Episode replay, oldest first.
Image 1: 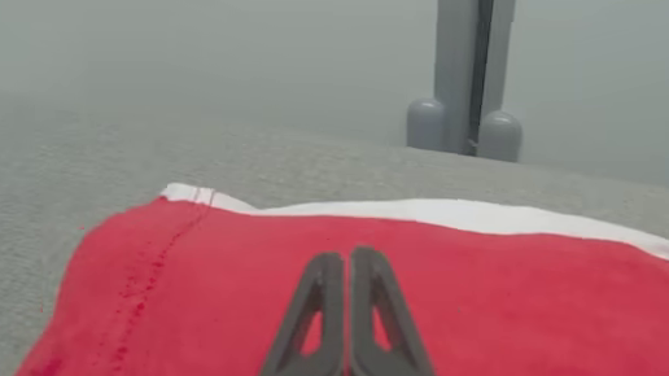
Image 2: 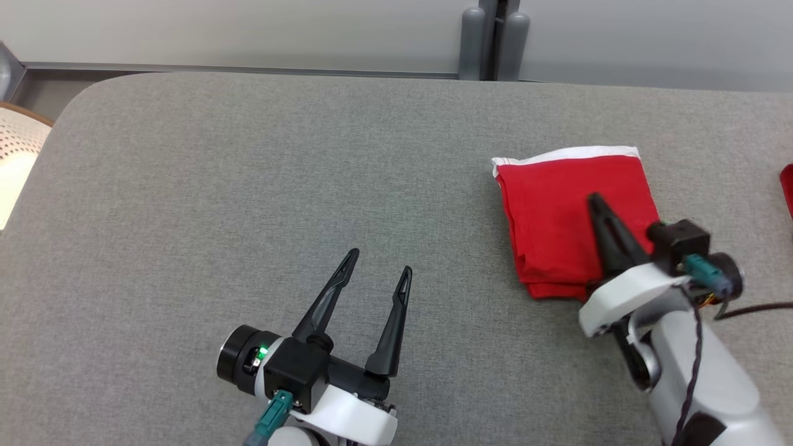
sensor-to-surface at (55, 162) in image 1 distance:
31.4cm
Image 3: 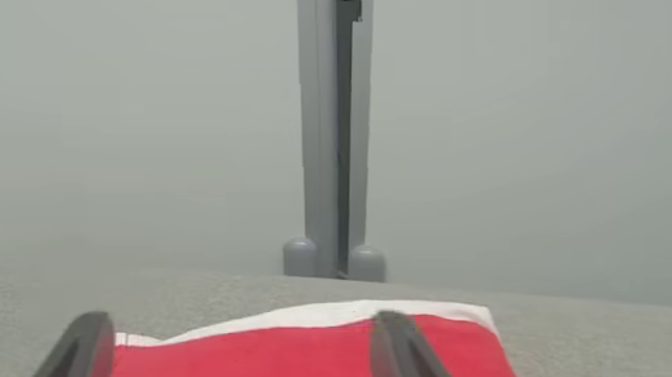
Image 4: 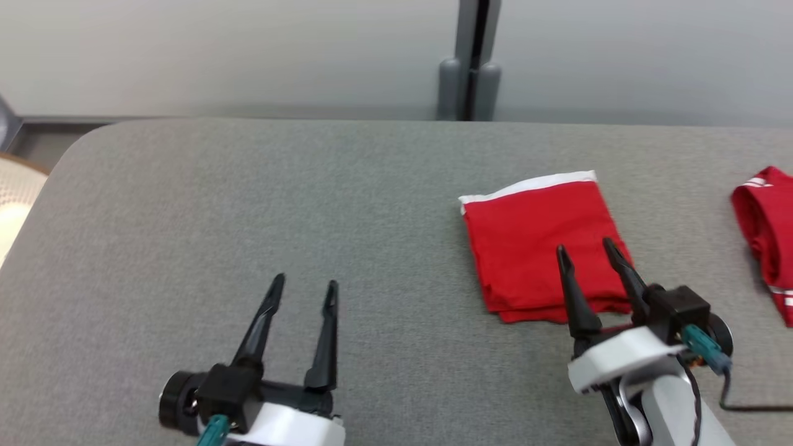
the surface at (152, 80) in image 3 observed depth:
68.6cm
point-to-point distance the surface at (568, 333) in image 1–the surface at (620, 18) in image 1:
45.7cm
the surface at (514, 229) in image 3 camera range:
68.1cm
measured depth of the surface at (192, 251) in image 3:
76.1cm
